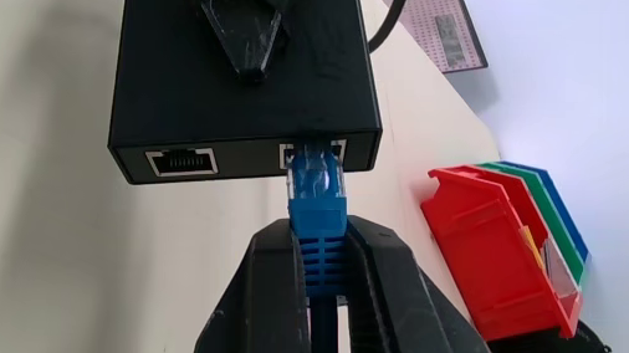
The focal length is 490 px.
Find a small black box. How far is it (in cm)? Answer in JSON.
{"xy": [188, 121], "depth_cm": 10.5}
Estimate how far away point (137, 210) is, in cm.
20.9
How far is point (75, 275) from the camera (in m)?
0.17
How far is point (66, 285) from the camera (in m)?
0.17
